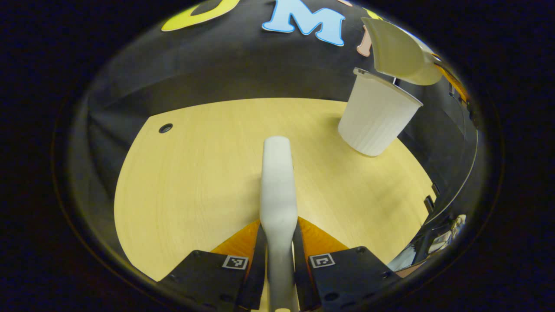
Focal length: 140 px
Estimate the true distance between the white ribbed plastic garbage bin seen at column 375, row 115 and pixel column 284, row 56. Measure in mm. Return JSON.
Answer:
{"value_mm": 363}
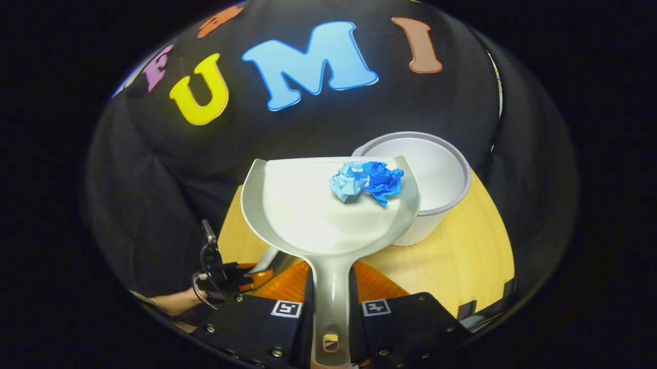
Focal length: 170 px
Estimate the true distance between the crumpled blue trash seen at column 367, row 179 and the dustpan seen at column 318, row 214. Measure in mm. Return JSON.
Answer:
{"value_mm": 66}
